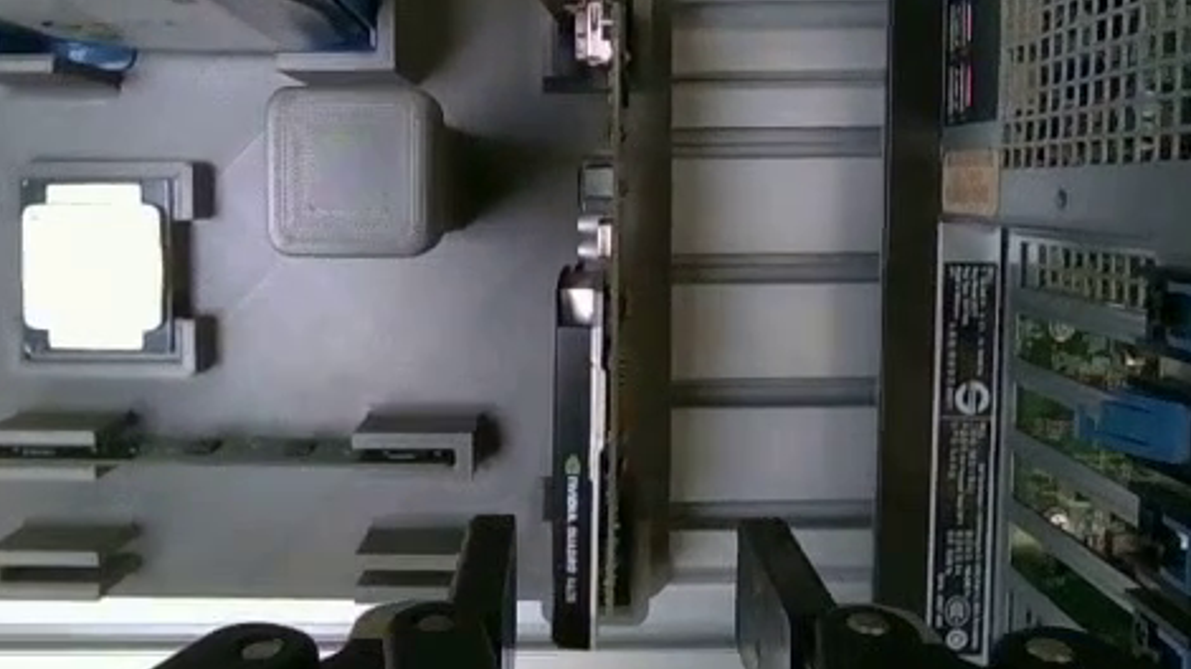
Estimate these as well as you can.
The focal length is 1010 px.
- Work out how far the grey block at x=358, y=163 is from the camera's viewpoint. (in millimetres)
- Estimated at 168 millimetres.
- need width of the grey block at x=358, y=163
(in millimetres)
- About 29 millimetres across.
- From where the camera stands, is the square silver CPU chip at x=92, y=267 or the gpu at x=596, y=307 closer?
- the gpu
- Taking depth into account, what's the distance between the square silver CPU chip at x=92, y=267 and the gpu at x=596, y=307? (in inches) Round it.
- They're about 6 inches apart.
